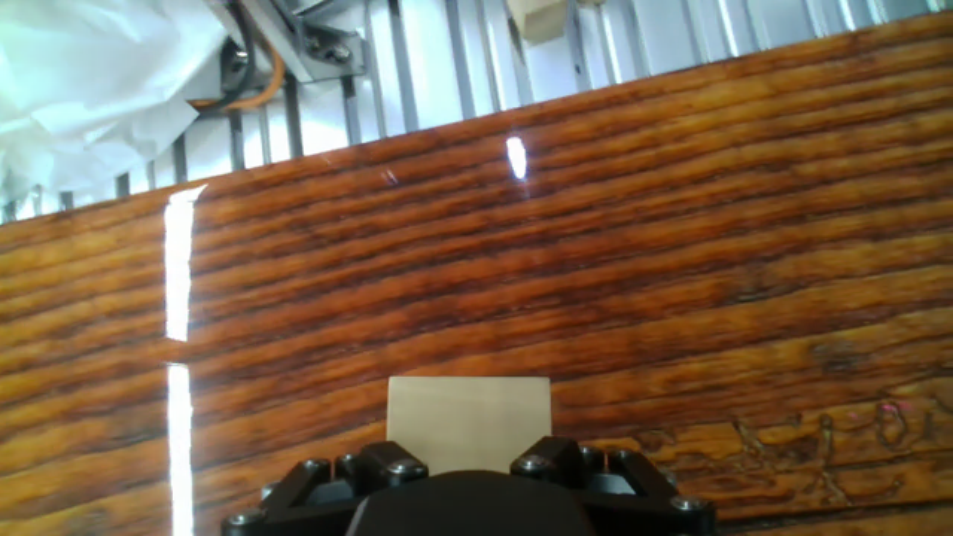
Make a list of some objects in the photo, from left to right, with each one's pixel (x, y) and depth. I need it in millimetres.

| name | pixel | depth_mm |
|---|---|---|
| white plastic bag | [90, 90] | 393 |
| metal bracket | [311, 48] | 442 |

